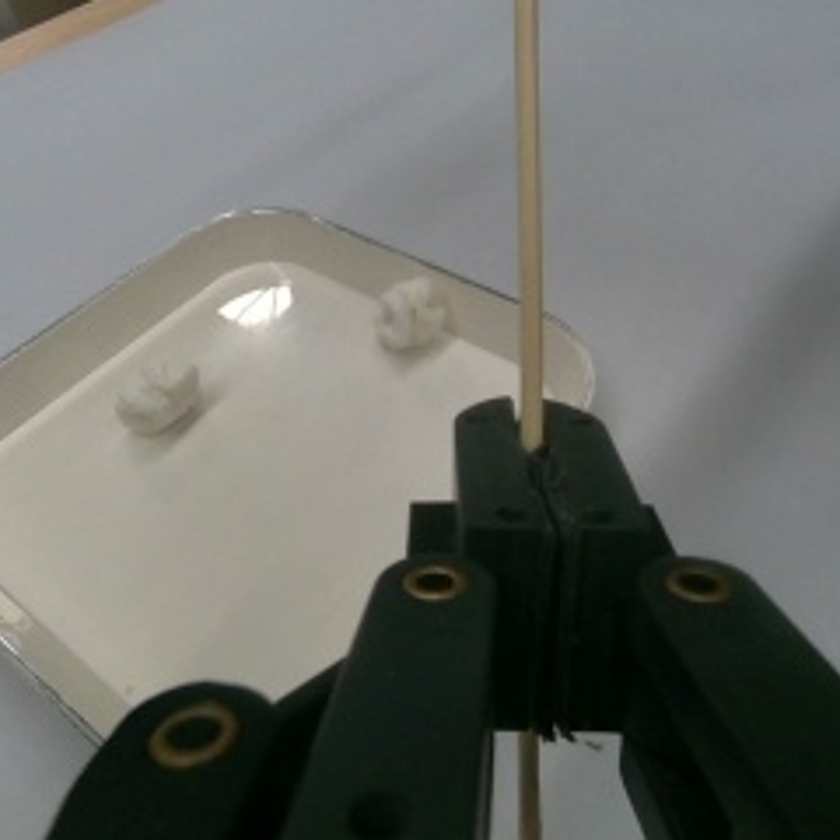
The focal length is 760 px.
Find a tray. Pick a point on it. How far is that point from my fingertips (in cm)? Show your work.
Where the fingertips would meet: pixel (513, 464), depth ≈ 11.2 cm
Tray: pixel (162, 561), depth ≈ 19.0 cm
Ahead = object depth - fingertip depth = 19.0 - 11.2 = 7.8 cm
Right of the fingertips ≈ -8.0 cm
Down from the fingertips ≈ 2.9 cm
Total distance = sqrt(ahead^2 + right^2 + down^2) = sqrt(7.8^2 + (-8.0)^2 + 2.9^2) = 11.5 cm
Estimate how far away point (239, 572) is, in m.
0.186
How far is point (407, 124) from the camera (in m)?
0.325
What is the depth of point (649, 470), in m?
0.199
